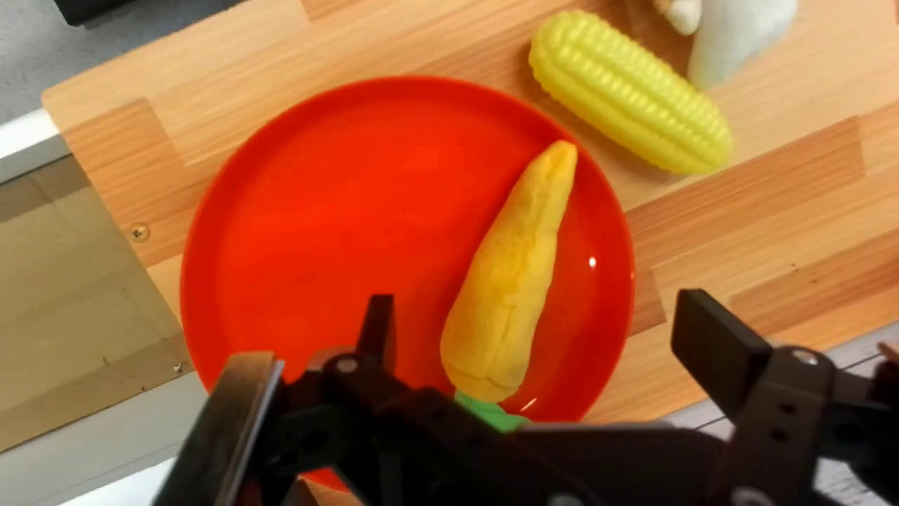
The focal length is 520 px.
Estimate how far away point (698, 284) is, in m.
0.249
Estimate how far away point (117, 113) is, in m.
0.204
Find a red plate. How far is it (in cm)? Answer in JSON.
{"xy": [330, 204], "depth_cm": 22.0}
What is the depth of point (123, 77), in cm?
20.1
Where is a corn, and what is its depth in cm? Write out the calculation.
Location: (632, 94)
Edge pixels: (536, 31), (728, 162)
Size in the image = √((728 - 536)² + (162 - 31)²) = 232 px
True size ≈ 9.2 cm
Distance = focal length × true size / size in the image = 520 × 9.2 / 232 = 20.6 cm
